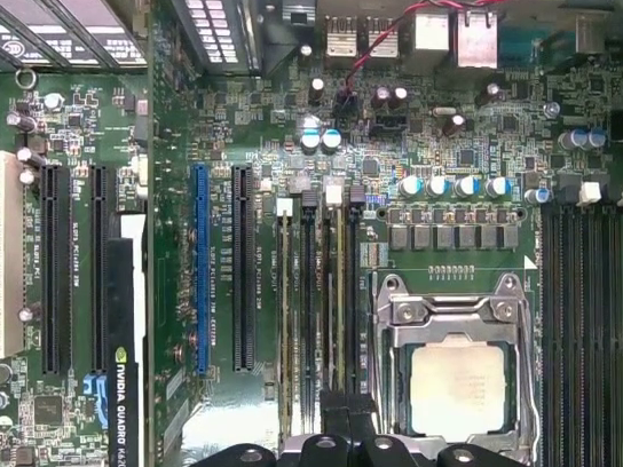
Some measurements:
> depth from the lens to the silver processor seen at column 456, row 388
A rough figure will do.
about 20cm
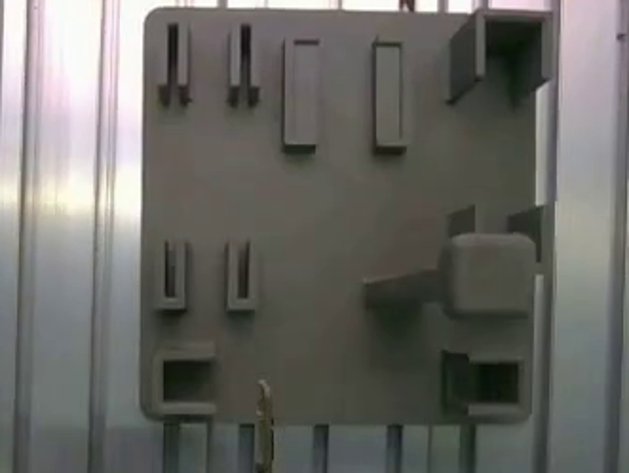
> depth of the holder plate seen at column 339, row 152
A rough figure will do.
about 41cm
